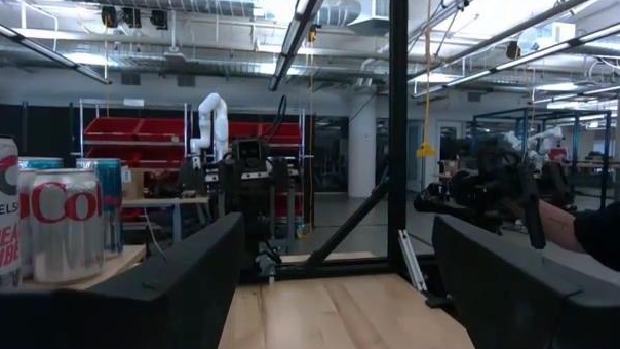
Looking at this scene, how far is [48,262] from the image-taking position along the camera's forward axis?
352mm

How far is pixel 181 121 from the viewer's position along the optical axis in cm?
403.0

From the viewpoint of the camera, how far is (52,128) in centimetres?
417.2

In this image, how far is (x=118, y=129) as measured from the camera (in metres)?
3.924

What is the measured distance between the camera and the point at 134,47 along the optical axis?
4.360 m

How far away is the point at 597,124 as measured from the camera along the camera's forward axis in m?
4.608

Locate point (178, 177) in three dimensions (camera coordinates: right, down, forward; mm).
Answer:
(-1204, 23, 3059)

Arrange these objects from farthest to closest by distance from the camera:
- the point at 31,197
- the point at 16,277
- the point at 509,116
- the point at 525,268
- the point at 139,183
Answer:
the point at 509,116 > the point at 139,183 > the point at 31,197 > the point at 16,277 > the point at 525,268

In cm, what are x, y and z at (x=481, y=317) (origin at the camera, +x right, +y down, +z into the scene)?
(4.3, 3.6, 8.1)

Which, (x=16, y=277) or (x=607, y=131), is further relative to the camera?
(x=607, y=131)

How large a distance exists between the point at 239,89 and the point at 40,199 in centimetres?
492.8

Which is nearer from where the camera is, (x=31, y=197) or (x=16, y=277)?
(x=16, y=277)

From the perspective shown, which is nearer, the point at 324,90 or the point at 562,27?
the point at 562,27

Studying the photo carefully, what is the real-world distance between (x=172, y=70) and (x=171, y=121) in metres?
1.221

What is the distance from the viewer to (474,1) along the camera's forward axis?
11.357ft

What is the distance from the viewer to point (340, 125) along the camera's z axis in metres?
5.365

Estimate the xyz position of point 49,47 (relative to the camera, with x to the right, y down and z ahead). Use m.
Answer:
(-3.259, -1.590, 4.190)

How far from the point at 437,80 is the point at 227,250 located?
5429 mm

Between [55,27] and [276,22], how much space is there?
255.5 cm

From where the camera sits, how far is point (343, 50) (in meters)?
4.465

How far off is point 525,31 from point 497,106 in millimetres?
1310

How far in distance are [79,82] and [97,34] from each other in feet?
3.195

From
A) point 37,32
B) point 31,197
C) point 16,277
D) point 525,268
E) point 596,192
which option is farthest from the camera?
point 596,192
